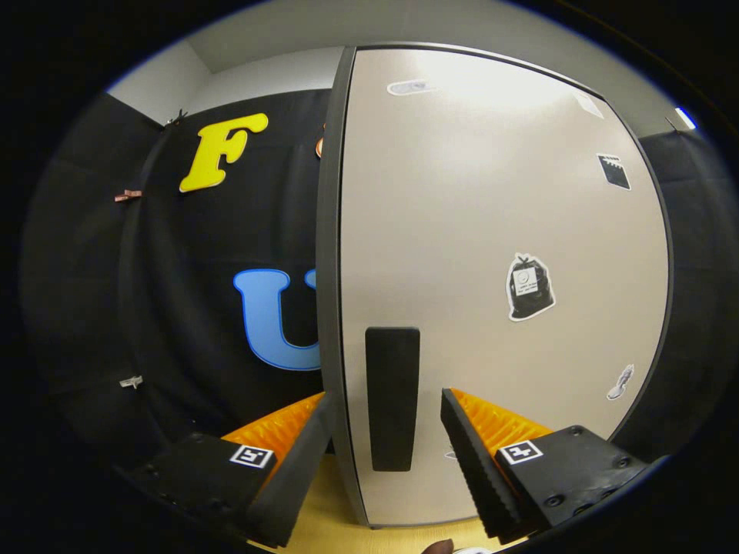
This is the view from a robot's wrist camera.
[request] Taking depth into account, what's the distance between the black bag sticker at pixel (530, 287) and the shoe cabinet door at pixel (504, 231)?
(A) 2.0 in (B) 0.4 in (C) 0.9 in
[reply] A
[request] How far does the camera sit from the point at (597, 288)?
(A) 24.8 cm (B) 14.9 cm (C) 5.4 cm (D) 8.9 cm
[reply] B
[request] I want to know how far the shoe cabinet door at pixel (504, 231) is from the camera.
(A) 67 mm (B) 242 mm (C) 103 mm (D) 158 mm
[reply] D
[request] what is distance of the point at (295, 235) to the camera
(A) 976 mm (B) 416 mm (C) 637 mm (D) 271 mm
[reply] C
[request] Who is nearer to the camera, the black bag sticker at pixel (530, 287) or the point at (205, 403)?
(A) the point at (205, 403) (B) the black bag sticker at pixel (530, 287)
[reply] B
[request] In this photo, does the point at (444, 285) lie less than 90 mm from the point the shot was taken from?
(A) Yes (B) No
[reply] B
